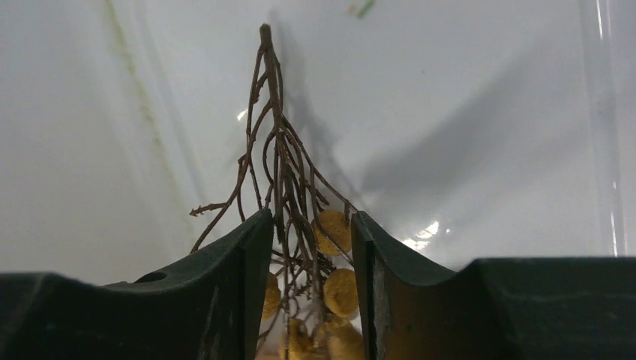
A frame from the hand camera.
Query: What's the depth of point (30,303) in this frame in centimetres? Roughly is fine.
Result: Looks like 3 centimetres.
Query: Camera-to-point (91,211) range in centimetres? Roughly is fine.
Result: 16 centimetres, roughly.
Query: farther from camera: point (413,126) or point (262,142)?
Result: My answer is point (262,142).
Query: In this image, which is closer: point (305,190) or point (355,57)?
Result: Looks like point (355,57).
